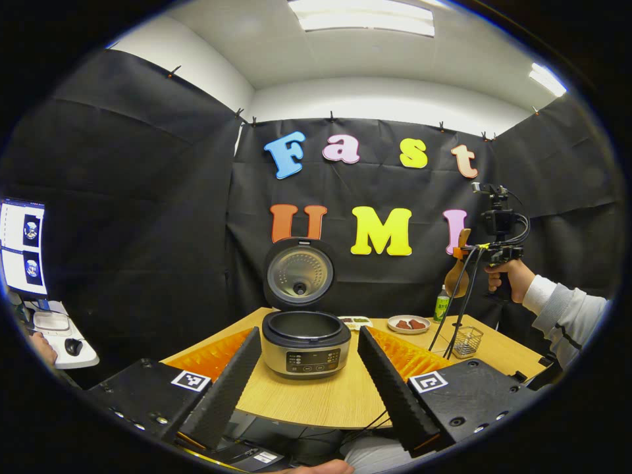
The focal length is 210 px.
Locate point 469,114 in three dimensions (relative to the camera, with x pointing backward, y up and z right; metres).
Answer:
(-1.083, 1.159, 1.272)

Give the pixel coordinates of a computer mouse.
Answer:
[72, 346]

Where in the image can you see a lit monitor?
(21,247)

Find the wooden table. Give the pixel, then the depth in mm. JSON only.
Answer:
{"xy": [320, 395], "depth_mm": 338}

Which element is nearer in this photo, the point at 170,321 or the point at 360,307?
the point at 170,321

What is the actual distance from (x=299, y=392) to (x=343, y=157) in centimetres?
125.0

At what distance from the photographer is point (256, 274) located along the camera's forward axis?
42.96 inches

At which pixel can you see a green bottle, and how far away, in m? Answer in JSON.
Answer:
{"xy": [442, 304], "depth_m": 0.772}

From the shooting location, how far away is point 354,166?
113.8 cm

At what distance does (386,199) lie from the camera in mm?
1089

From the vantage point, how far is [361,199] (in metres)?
1.11

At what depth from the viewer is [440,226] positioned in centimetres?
101.4

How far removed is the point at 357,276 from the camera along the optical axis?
1.05 meters

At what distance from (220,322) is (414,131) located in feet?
5.86

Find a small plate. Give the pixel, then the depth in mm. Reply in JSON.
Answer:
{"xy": [409, 324], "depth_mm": 754}

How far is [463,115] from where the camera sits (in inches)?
43.11

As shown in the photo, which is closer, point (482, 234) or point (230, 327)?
point (230, 327)

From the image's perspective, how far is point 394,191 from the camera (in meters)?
1.08

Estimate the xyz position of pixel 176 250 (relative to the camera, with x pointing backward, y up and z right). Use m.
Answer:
(-0.823, -0.071, -0.654)

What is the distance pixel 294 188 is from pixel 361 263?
2.001ft

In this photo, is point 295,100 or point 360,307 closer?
point 360,307

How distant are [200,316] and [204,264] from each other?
0.32m
